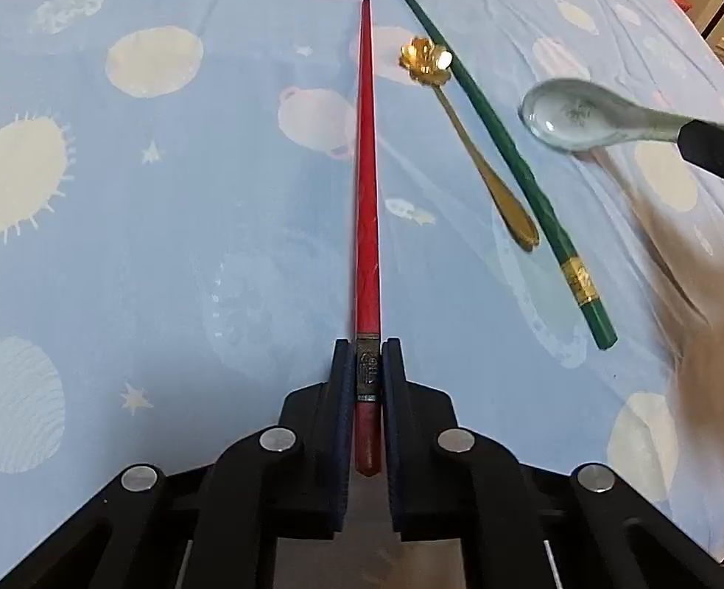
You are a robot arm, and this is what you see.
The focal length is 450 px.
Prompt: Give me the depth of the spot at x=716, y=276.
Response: Approx. 7.6 in

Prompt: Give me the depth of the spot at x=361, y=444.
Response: Approx. 4.6 in

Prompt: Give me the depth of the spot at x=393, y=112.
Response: Approx. 7.5 in

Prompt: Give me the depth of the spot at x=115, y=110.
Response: Approx. 6.5 in

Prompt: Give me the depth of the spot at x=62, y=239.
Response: Approx. 5.5 in

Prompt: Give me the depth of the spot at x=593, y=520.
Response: Approx. 2.2 in

